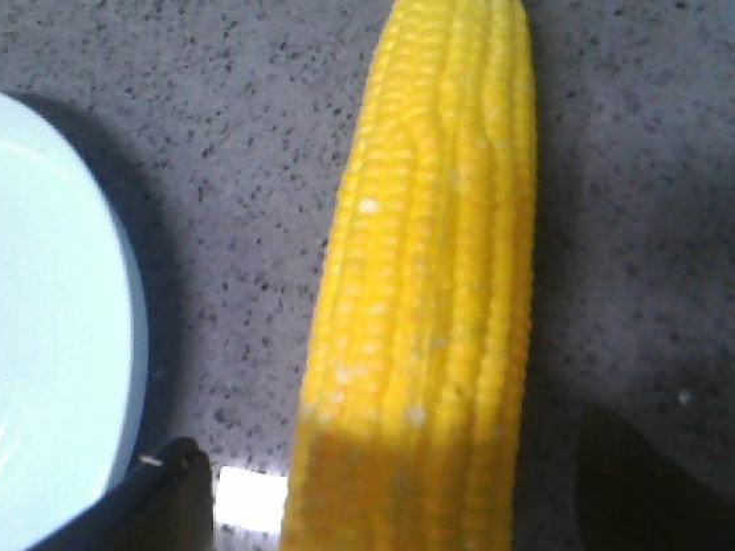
For the jaws to reach the corn @ <396, 535>, they need to travel 1 mm left, 13 mm down and 2 mm forward.
Centering the tool tip on the plate @ <54, 307> calls for a sideways translation of 107 mm left.
